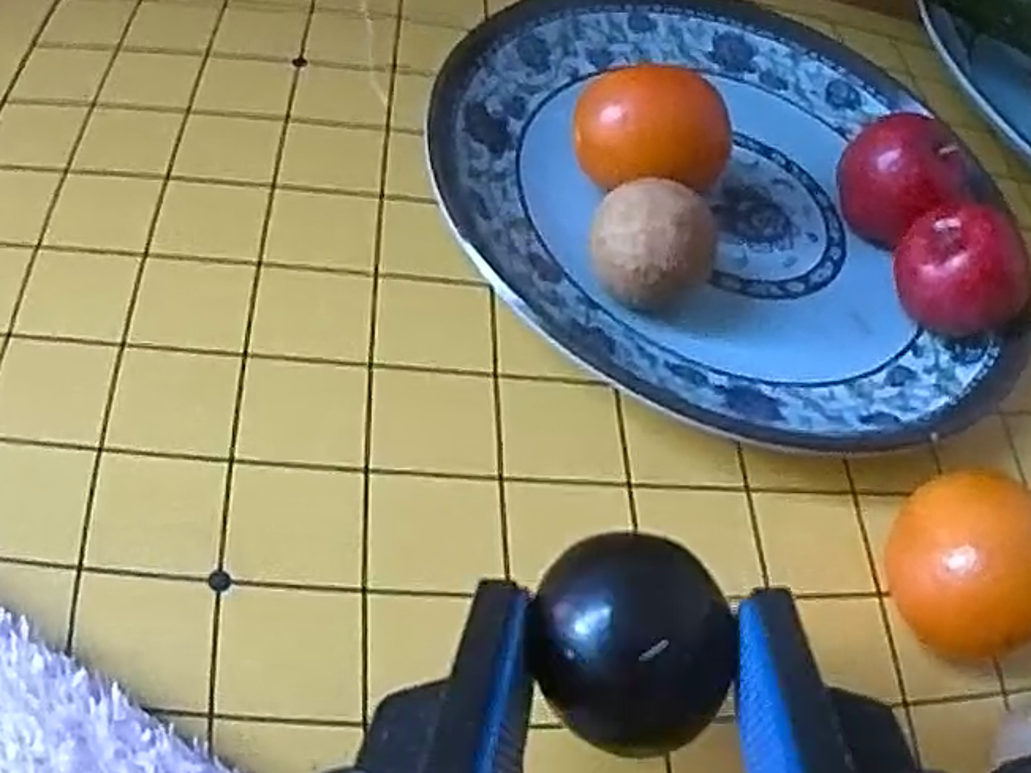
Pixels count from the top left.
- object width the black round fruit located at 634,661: 1.0 inches
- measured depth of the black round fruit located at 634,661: 4.3 inches
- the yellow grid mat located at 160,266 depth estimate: 6.9 inches
